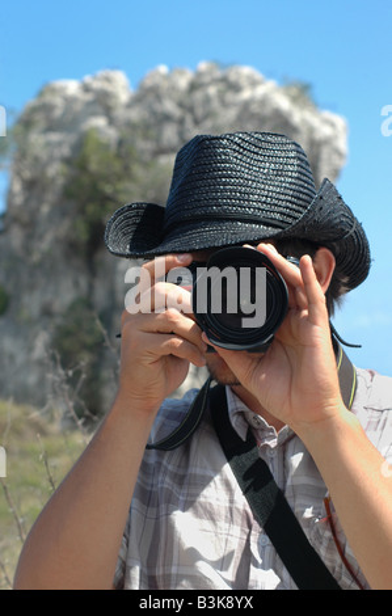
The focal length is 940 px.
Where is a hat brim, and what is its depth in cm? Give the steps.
Location: (228, 232)
Endpoints: (105, 232), (365, 235)
Size in pixels = √((365 - 105)² + (235 - 232)²) = 260 px
Actual size ≈ 29.9 cm
Distance from the camera = focal length · actual size / size in pixels = 940 · 29.9 / 260 = 108.1 cm
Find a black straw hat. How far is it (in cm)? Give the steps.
Location: (241, 203)
Endpoints: (116, 211), (349, 209)
Size in pixels = √((349 - 116)² + (211 - 209)²) = 233 px
Actual size ≈ 27.1 cm
Distance from the camera = focal length · actual size / size in pixels = 940 · 27.1 / 233 = 109.3 cm
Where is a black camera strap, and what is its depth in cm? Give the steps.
Location: (262, 480)
Endpoints: (210, 380), (315, 587)
Size in pixels = √((315 - 210)² + (587 - 380)²) = 232 px
Actual size ≈ 24.8 cm
Distance from the camera = focal length · actual size / size in pixels = 940 · 24.8 / 232 = 100.5 cm
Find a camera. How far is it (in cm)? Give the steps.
Location: (239, 299)
Endpoints: (219, 250), (261, 351)
Size in pixels = √((261 - 219)² + (351 - 250)²) = 109 px
Actual size ≈ 11.4 cm
Distance from the camera = focal length · actual size / size in pixels = 940 · 11.4 / 109 = 98.3 cm
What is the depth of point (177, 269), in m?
1.02
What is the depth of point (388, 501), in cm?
88.5
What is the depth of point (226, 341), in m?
0.98
